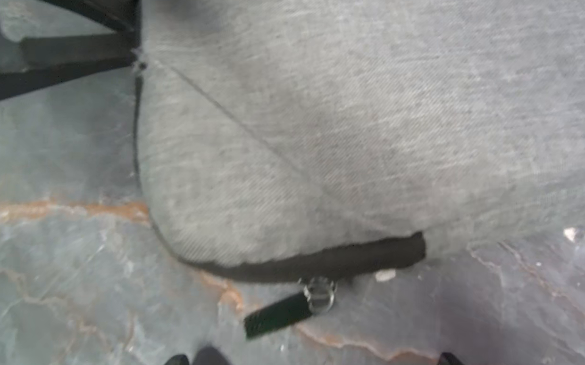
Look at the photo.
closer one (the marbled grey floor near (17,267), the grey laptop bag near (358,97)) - the grey laptop bag
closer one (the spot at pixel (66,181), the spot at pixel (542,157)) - the spot at pixel (542,157)
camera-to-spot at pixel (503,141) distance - 8.8 centimetres
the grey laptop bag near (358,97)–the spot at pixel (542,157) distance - 5.5 centimetres
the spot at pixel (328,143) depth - 9.2 centimetres
